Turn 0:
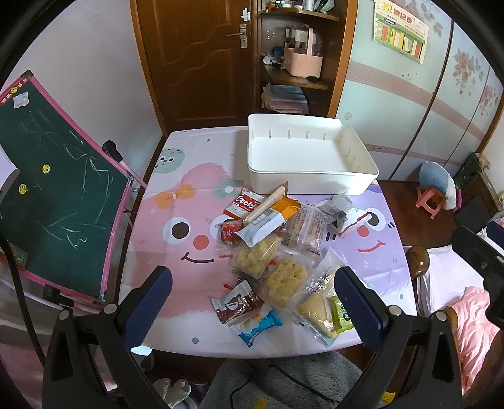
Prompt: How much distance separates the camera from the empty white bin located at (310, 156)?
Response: 20.6 inches

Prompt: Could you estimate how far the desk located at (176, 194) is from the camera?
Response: 17.9 inches

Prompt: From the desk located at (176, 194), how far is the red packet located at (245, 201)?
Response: 6.8 inches

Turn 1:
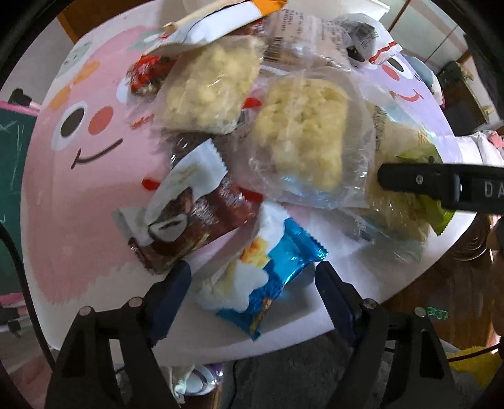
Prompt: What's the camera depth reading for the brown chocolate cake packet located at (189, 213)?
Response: 3.7 inches

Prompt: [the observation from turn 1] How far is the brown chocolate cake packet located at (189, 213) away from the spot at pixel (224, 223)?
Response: 0.8 inches

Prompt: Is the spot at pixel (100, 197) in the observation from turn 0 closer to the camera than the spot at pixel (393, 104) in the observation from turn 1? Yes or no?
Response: no

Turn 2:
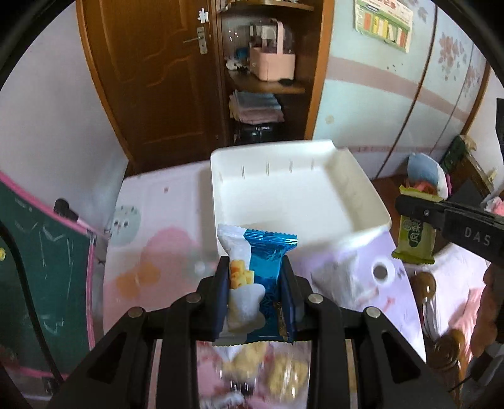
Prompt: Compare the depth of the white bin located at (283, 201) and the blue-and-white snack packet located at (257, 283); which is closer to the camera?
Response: the blue-and-white snack packet

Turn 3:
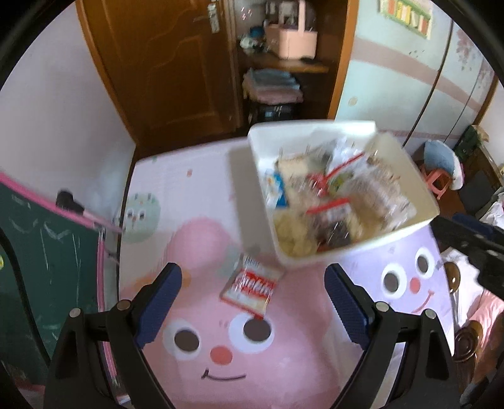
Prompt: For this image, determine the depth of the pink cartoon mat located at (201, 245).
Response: 12.5 inches

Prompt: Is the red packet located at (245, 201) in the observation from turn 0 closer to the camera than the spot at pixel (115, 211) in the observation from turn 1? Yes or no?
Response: no

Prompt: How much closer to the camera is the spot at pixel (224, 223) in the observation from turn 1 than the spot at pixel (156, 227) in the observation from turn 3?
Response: 9.3 inches

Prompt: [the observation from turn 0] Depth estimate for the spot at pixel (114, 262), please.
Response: 35.9 inches

